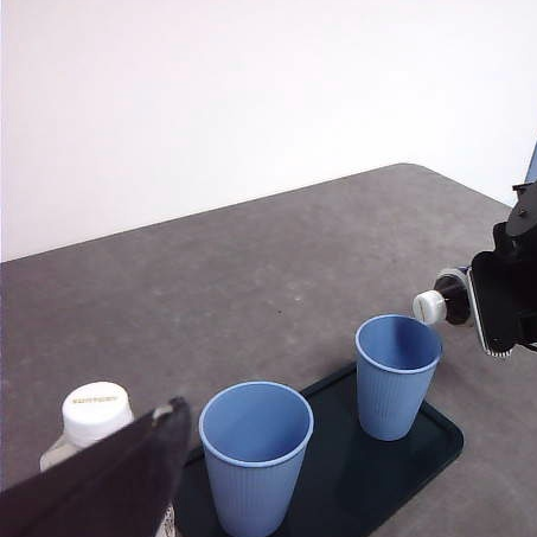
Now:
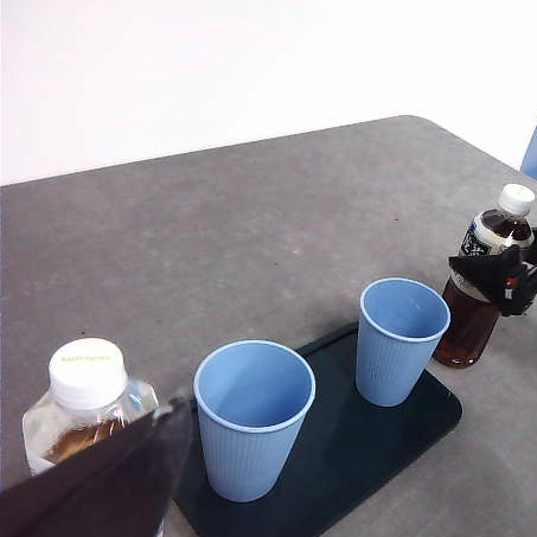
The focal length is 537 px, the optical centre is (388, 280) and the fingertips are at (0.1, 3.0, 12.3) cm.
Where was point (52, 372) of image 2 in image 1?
[65, 414]
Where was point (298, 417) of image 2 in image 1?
[298, 450]
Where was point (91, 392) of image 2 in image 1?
[100, 429]
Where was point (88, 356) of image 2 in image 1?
[96, 397]
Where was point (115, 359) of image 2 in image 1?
[121, 399]
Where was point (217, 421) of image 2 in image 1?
[222, 459]
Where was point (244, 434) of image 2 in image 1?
[249, 469]
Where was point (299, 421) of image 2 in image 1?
[300, 454]
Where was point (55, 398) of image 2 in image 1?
[68, 438]
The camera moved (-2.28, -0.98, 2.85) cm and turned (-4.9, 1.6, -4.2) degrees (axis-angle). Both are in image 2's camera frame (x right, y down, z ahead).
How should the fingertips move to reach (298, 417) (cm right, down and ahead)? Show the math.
In image 1: (298, 450)
Lens distortion: small
With the camera's turn undone = (298, 450) rotated by (4.9, -1.6, 4.2) degrees = (274, 394)
Disparity in x = 274 - 298 = -24 px
Pixels from centre = 274 - 388 = -114 px
Depth = (focal length * move right - pixels from centre * move ahead) / disparity = (537 * (-2.28) - (-114) * 2.85) / (-24) = (-1224.36 - (-324.9)) / (-24) = -899.46 / (-24) = 37.5 cm
Right of the camera = (x - centre x) * depth / focal length = (298 - 388) * 37.5 / 537 = -6.3 cm
Down from the camera = (y - centre y) * depth / focal length = (417 - 280) * 37.5 / 537 = 9.6 cm
From the fingertips = (right, down, depth) - fingertips = (-6.3, 9.6, 37.5) - (0.1, 3.0, 12.3) = (-6.4, 6.6, 25.2) cm
Between the fingers? no
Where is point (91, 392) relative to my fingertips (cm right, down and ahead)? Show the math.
In image 1: (100, 429)
Lens distortion: small
With the camera's turn undone = (100, 429) rotated by (4.9, -1.6, 4.2) degrees = (77, 361)
Disparity in y = 361 - 392 = -31 px
Pixels from centre = 361 - 280 = 81 px
Depth = (focal length * move down - pixels from centre * move ahead) / disparity = (537 * (-0.98) - 81 * 2.85) / (-31) = (-526.26 - 230.85) / (-31) = -757.11 / (-31) = 24.4 cm
Right of the camera = (x - centre x) * depth / focal length = (91 - 388) * 24.4 / 537 = -13.5 cm
Down from the camera = (y - centre y) * depth / focal length = (392 - 280) * 24.4 / 537 = 5.1 cm
From the fingertips = (right, down, depth) - fingertips = (-13.5, 5.1, 24.4) - (0.1, 3.0, 12.3) = (-13.6, 2.1, 12.1) cm
Between the fingers? no
